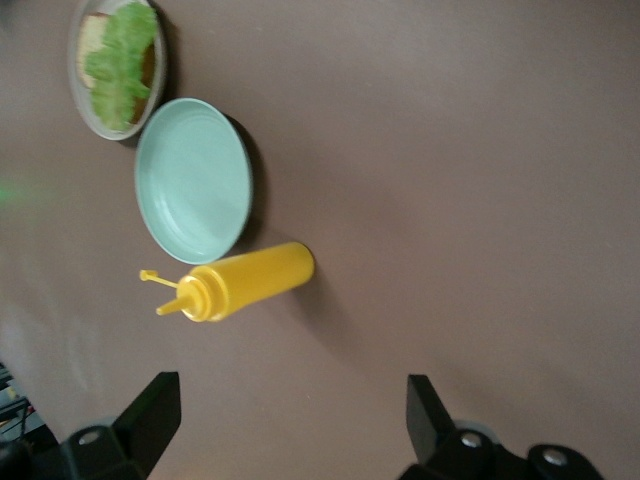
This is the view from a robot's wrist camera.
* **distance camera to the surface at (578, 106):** 280 mm
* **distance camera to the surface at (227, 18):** 432 mm
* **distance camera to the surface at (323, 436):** 445 mm
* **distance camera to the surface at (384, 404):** 397 mm
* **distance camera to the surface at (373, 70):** 355 mm
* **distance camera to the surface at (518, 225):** 311 mm
